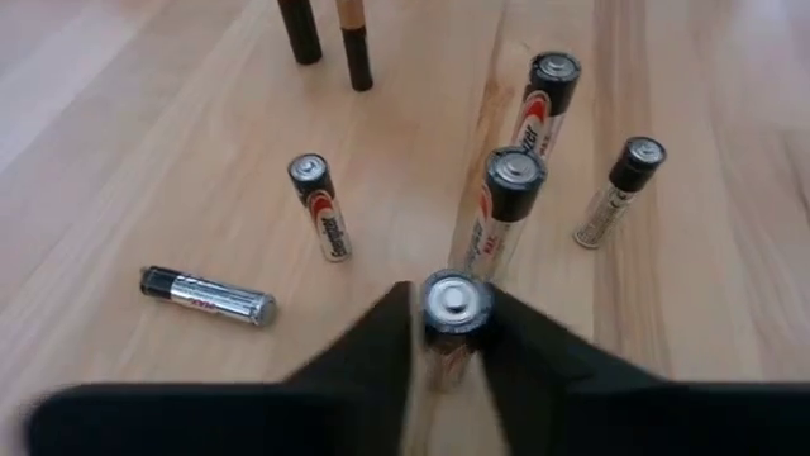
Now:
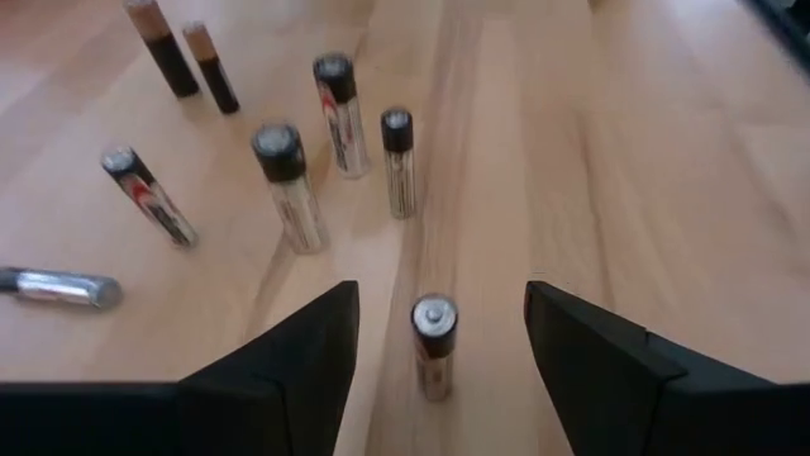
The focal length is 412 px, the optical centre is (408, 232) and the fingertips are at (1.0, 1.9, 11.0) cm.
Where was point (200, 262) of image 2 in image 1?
[358, 279]
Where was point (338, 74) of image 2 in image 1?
[564, 78]
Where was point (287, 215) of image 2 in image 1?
[489, 249]
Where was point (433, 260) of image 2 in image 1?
[633, 306]
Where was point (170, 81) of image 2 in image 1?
[294, 46]
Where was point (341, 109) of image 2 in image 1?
[548, 119]
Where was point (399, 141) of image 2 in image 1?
[634, 180]
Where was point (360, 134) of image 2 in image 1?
[549, 145]
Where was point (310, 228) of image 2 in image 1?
[504, 260]
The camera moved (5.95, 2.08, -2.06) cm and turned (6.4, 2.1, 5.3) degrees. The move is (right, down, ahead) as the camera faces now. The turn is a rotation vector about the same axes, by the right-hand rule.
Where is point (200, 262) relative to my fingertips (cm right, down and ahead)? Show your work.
Same point in image 1: (358, 279)
Lens distortion: small
Without the rotation = (358, 279) rotated by (-6.4, -2.1, -5.3) degrees = (348, 332)
Shift in x = 348 - 200 = 148 px
Pixels from centre = 348 - 408 = -60 px
Depth = (focal length * move right - pixels from centre * move ahead) / shift = (412 * 5.95 - (-60) * (-2.06)) / 148 = (2451.4 - 123.6) / 148 = 2327.8 / 148 = 15.7 cm
Right of the camera = (x - centre x) * depth / focal length = (200 - 408) * 15.7 / 412 = -7.9 cm
Down from the camera = (y - centre y) * depth / focal length = (262 - 232) * 15.7 / 412 = 1.1 cm
From the fingertips = (right, down, depth) - fingertips = (-7.9, 1.1, 15.7) - (1.0, 1.9, 11.0) = (-8.9, -0.8, 4.7) cm
Between the fingers? no
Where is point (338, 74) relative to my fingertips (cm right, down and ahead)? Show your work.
Same point in image 1: (564, 78)
Lens distortion: small
Without the rotation = (564, 78) rotated by (-6.4, -2.1, -5.3) degrees = (530, 118)
Shift in x = 530 - 338 = 192 px
Pixels from centre = 530 - 408 = 122 px
Depth = (focal length * move right - pixels from centre * move ahead) / shift = (412 * 5.95 - 122 * (-2.06)) / 192 = (2451.4 - (-251.32)) / 192 = 2702.72 / 192 = 14.1 cm
Right of the camera = (x - centre x) * depth / focal length = (338 - 408) * 14.1 / 412 = -2.4 cm
Down from the camera = (y - centre y) * depth / focal length = (74 - 232) * 14.1 / 412 = -5.4 cm
From the fingertips = (right, down, depth) - fingertips = (-2.4, -5.4, 14.1) - (1.0, 1.9, 11.0) = (-3.4, -7.3, 3.1) cm
Between the fingers? no
